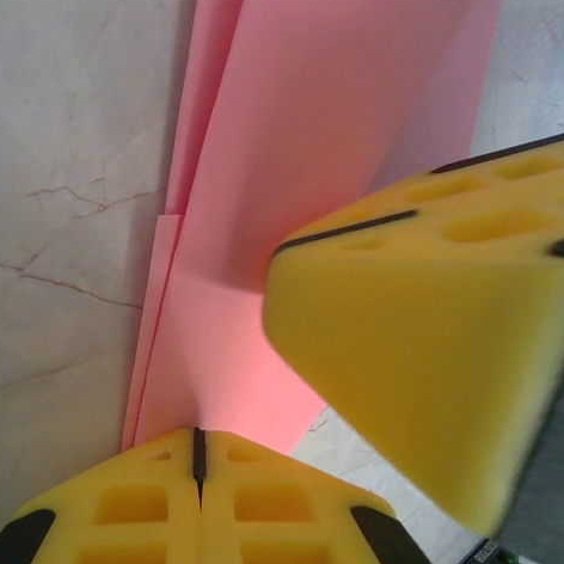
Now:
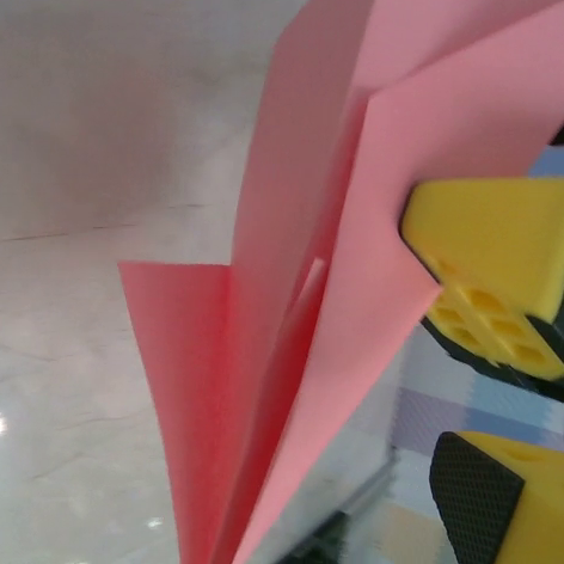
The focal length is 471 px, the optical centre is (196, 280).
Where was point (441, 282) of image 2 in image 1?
moved
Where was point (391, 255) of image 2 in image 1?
moved
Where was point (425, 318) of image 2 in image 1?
moved
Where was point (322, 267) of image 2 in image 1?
moved
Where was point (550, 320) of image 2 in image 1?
moved
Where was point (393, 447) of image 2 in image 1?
out of view
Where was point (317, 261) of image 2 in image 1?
moved
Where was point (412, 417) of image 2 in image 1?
out of view
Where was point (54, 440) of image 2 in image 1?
hidden
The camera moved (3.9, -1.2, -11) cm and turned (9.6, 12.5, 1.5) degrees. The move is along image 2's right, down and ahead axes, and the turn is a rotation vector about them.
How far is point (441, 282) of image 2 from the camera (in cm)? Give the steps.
In image 1: it moved, so can't triangulate
Depth by eye ≈ 12.3 cm
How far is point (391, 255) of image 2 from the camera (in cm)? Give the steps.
In image 1: it moved, so can't triangulate
Depth by eye ≈ 11.7 cm
